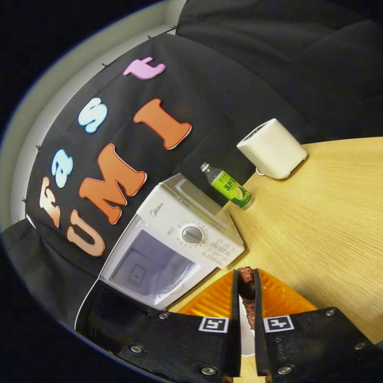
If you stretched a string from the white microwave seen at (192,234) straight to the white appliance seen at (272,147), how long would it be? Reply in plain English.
Measured point to point, the white microwave seen at (192,234) and the white appliance seen at (272,147) are 0.306 metres apart.
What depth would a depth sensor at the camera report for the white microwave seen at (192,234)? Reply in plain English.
Along the camera's viewing axis, the white microwave seen at (192,234) is 0.324 metres out.
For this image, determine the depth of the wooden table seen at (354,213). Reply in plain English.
The camera sees the wooden table seen at (354,213) at a depth of 0.162 metres.
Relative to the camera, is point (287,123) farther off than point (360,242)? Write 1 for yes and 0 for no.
1
